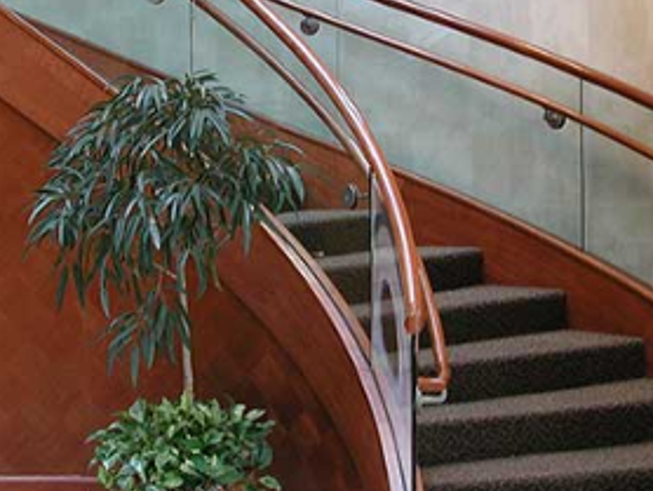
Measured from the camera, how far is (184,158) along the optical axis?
611 centimetres

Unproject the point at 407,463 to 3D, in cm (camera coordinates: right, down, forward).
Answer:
(27, 73, 567)

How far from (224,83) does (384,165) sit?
3.68ft

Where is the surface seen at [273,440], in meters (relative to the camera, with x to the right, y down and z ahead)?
(-0.22, 0.80, 6.91)

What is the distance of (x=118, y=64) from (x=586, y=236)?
2.13 meters

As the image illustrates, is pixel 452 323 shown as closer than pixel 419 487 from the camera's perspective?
No

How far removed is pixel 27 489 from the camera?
713 centimetres

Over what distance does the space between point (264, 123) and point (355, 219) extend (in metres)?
0.60

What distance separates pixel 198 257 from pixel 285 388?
3.21ft

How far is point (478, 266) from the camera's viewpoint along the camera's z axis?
7510mm

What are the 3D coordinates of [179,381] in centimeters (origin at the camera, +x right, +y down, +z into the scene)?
(-62, 58, 710)

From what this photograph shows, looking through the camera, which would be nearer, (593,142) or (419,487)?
(419,487)

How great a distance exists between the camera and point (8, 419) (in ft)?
23.5

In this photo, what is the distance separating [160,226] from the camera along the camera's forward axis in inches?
239

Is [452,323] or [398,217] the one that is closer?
[398,217]

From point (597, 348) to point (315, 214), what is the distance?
1.37 meters

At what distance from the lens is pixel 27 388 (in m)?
7.15

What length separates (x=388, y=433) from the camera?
5882 millimetres

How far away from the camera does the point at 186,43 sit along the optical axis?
6764mm

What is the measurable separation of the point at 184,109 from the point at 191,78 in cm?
18

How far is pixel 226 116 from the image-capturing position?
6238 mm
